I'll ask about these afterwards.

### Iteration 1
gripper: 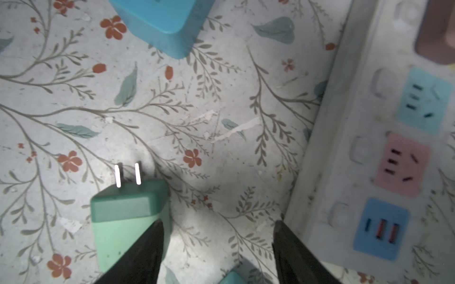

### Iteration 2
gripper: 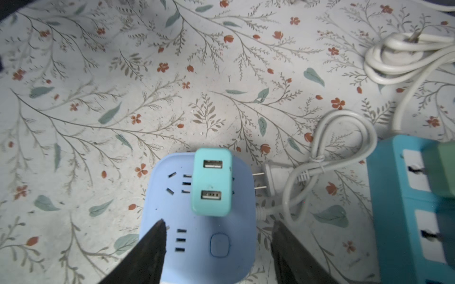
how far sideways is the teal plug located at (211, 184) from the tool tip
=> Left by 0.4 cm
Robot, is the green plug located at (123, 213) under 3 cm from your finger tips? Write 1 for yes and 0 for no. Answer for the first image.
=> 0
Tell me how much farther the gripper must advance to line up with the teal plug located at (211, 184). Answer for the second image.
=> 1.7 cm
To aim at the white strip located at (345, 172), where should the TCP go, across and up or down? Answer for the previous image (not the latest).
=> Right by 8.2 cm, up by 2.3 cm
